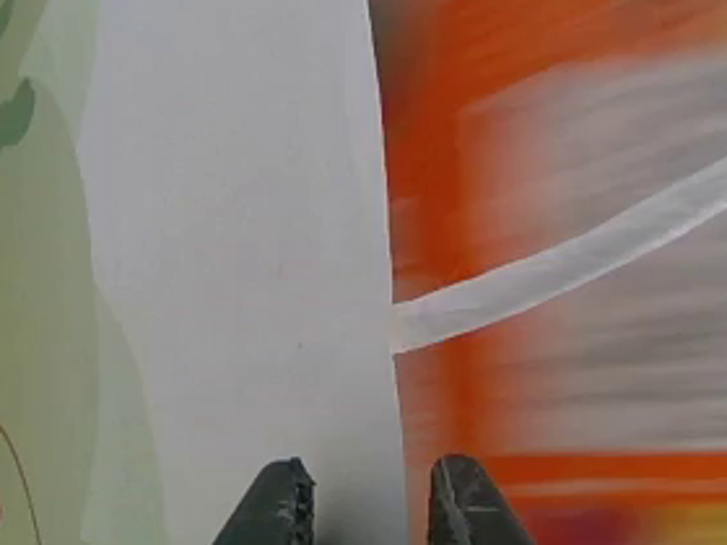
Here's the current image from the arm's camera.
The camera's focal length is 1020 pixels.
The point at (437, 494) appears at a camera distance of 3.4 in.
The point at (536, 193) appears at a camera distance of 9.8 in.
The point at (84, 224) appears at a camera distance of 5.7 in.
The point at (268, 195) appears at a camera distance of 4.6 in.
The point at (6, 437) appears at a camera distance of 6.1 in.
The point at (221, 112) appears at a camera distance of 5.0 in.
